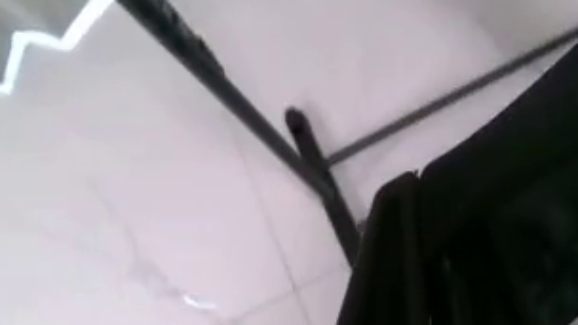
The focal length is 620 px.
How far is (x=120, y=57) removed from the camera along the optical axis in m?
1.383

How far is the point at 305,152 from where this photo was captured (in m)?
1.158

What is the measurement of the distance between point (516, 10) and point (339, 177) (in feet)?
1.527

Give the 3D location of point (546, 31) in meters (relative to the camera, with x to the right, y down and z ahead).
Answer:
(0.482, -0.246, 1.118)

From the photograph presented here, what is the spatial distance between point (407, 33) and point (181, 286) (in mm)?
647

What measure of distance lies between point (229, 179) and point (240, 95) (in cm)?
47.7

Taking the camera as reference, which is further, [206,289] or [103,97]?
[103,97]

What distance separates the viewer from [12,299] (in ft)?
4.120

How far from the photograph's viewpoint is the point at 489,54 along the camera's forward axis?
1.138 metres

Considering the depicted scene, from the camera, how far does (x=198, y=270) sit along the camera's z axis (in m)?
1.154

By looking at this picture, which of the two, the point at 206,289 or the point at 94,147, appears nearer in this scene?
the point at 206,289

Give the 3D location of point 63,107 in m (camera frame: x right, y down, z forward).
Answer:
(-0.468, -0.113, 1.381)

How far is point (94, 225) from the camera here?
1257 millimetres

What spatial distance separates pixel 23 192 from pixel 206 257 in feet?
1.449

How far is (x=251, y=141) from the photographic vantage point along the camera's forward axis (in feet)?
4.009

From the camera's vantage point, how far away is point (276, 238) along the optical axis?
44.56 inches

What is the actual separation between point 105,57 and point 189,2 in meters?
0.214

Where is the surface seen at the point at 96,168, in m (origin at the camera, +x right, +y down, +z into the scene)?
(-0.383, 0.014, 1.303)

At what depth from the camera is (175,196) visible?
4.021ft

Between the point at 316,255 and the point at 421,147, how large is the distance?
0.900 feet
